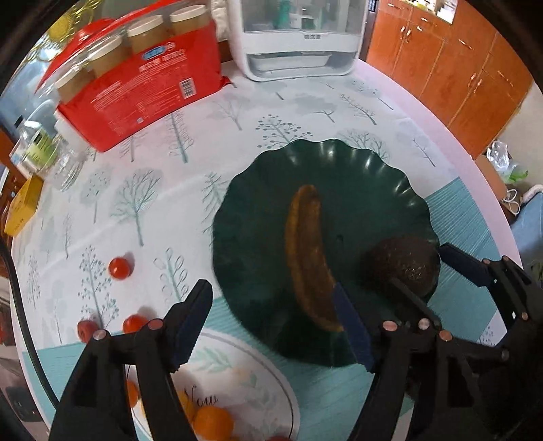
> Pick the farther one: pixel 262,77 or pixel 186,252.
pixel 262,77
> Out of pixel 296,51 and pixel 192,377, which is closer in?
pixel 192,377
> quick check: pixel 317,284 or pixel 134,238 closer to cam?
pixel 317,284
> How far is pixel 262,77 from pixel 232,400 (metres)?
around 0.488 m
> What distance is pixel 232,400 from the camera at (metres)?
around 0.153 m
